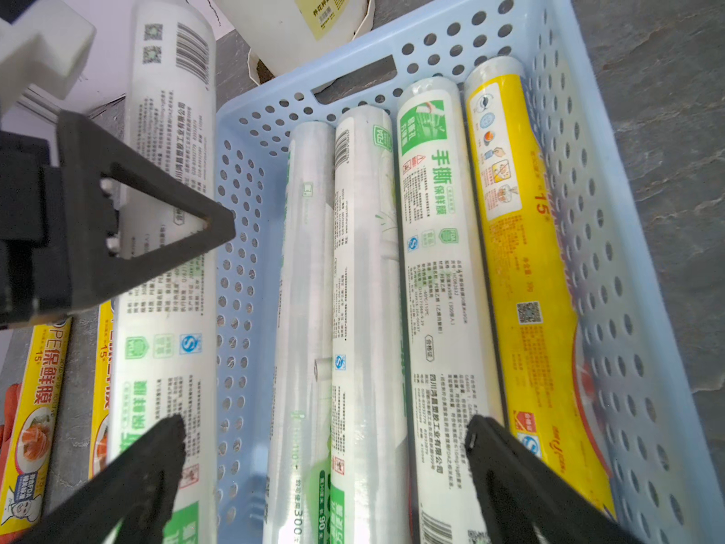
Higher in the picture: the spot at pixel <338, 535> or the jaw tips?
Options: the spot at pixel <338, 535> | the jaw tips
the jaw tips
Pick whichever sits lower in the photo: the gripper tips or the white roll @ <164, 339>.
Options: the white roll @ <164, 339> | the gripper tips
the gripper tips
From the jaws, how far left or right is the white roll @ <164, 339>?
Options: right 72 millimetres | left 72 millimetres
left 72 millimetres
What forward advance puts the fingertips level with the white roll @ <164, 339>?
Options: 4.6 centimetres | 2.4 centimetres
4.6 centimetres
